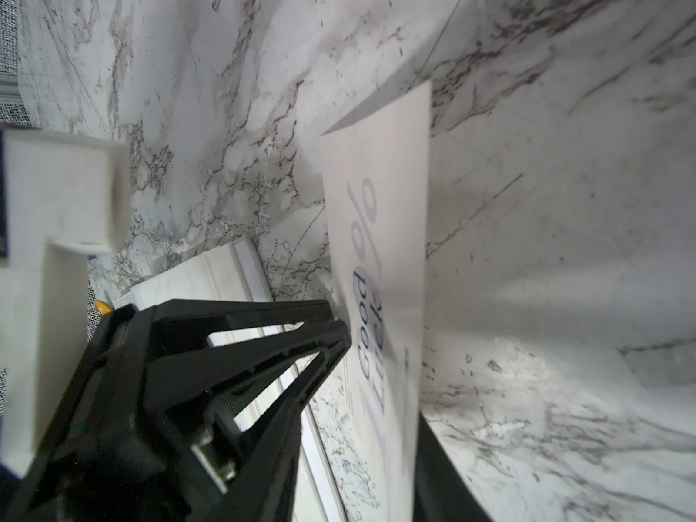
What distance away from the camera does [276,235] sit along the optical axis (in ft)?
0.576

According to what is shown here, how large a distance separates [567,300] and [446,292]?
3.9cm

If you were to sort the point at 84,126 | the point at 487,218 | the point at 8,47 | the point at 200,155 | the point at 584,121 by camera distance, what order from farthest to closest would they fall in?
the point at 8,47, the point at 84,126, the point at 200,155, the point at 487,218, the point at 584,121

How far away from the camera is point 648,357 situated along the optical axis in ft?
0.271

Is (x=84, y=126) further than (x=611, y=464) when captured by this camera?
Yes

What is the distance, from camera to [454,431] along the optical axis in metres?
0.131

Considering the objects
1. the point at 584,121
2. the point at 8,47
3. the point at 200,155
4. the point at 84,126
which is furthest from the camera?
the point at 8,47

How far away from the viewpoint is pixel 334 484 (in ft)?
0.678

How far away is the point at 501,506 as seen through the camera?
12.7cm

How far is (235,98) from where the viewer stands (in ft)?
0.543

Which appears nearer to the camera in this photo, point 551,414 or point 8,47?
point 551,414

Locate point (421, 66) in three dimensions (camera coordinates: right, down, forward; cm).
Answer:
(2.5, -6.3, 9.9)

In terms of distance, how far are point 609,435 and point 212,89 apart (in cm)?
23.8

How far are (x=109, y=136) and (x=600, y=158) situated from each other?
1.372ft

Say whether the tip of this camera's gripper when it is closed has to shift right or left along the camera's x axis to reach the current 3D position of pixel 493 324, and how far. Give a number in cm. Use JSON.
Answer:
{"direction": "right", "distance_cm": 5.2}

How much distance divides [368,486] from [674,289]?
0.178 metres

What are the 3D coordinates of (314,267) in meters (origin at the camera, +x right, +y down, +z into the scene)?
(-0.019, 0.003, 0.161)

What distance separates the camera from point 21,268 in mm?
98

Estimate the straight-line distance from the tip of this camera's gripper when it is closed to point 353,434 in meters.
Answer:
0.095

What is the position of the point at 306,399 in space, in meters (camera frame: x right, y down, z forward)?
(-0.017, 0.054, 0.125)

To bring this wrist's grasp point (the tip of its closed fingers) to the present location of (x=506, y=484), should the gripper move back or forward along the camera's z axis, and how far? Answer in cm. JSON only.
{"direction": "forward", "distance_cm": 2.6}

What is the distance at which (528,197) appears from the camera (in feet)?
0.294

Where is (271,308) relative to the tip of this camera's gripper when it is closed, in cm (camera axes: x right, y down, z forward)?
(-3.9, -2.7, 4.9)

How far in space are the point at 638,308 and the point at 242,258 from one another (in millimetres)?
196

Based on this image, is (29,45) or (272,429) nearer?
(272,429)

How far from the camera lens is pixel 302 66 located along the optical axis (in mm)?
130
